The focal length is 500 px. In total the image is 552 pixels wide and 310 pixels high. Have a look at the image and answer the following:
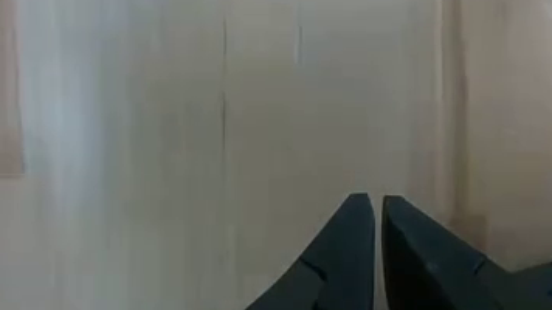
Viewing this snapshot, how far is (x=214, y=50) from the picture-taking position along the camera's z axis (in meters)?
0.117

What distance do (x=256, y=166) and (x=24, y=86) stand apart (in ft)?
0.170

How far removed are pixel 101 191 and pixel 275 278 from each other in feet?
0.148

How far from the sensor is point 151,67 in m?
0.115

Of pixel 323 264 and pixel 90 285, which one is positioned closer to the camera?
pixel 323 264

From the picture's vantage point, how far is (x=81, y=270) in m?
0.119

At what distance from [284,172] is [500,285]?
6.6 cm

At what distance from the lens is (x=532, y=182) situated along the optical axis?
13.4 cm

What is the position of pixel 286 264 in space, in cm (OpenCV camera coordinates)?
(0.3, 2.7, 12.6)

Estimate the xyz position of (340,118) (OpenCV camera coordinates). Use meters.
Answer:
(0.016, -0.009, 0.123)

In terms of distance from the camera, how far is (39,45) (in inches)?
4.38

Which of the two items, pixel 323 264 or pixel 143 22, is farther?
pixel 143 22

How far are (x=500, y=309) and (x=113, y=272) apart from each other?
0.290 ft

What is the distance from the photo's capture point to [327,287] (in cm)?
6.7

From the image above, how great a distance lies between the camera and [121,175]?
0.385 feet

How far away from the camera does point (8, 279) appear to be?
0.117 m

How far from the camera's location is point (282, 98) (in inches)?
4.74

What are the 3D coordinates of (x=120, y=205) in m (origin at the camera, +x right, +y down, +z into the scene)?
(-0.034, 0.011, 0.118)

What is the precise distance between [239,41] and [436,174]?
0.061m

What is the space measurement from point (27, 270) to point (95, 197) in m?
0.021

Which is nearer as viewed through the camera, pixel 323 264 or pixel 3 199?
pixel 323 264
